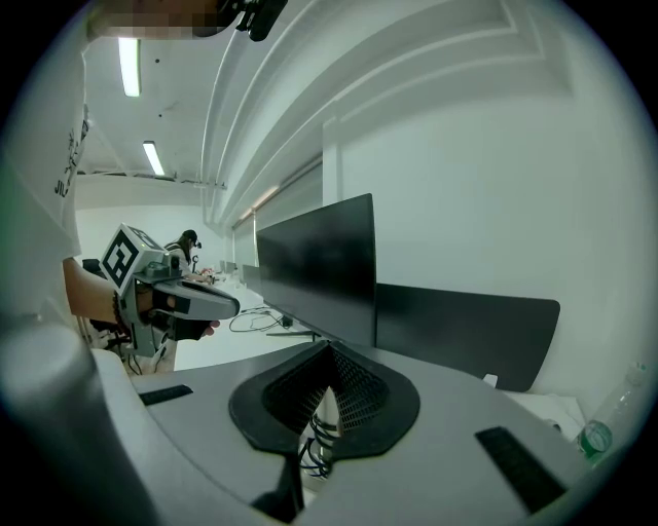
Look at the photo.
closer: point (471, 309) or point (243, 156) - Point (471, 309).
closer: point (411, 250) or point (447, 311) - Point (447, 311).
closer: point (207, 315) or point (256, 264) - Point (207, 315).
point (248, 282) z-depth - 55 inches.
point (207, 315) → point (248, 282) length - 55 inches.
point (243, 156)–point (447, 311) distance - 78 inches.
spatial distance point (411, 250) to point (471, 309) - 9 inches.
